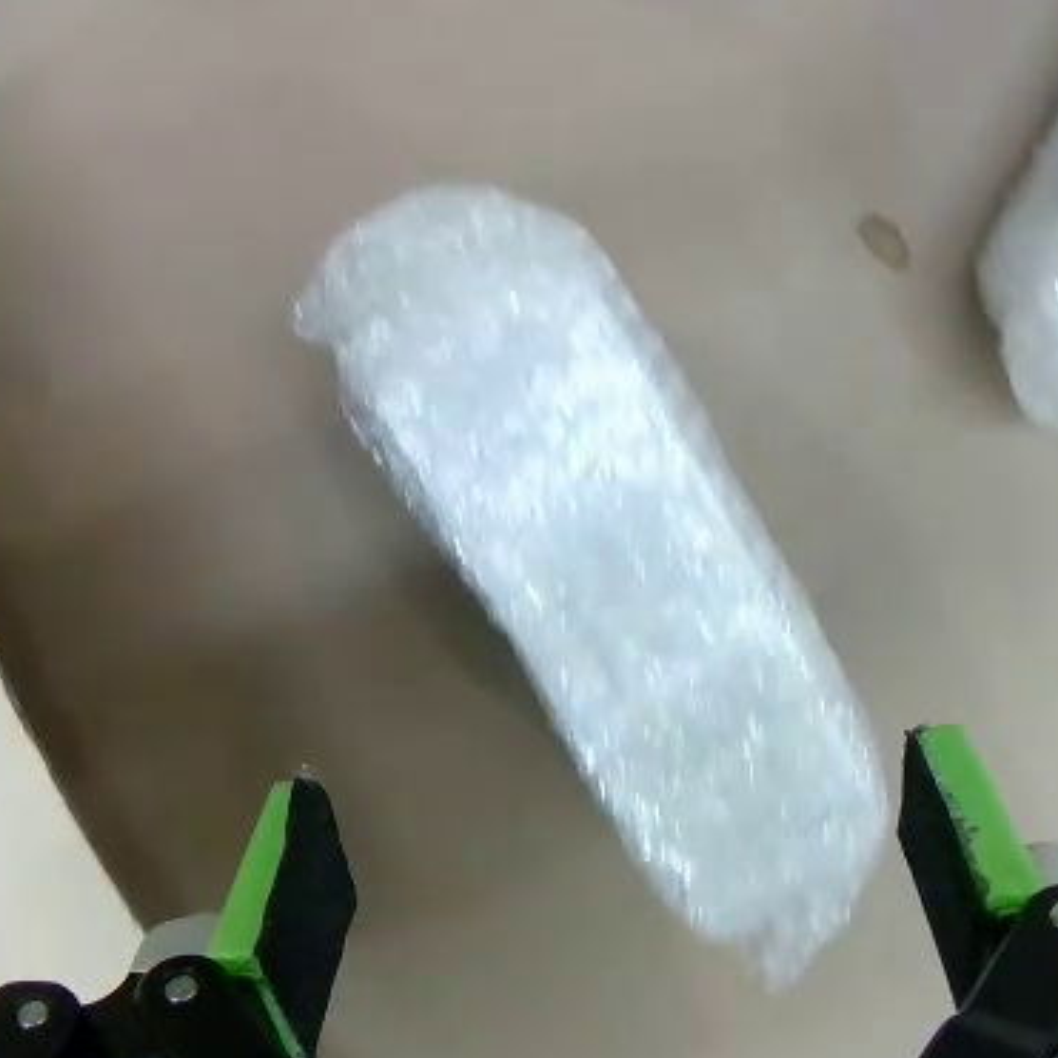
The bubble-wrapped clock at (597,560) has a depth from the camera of 19.4cm.
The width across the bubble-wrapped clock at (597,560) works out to 5.3cm.
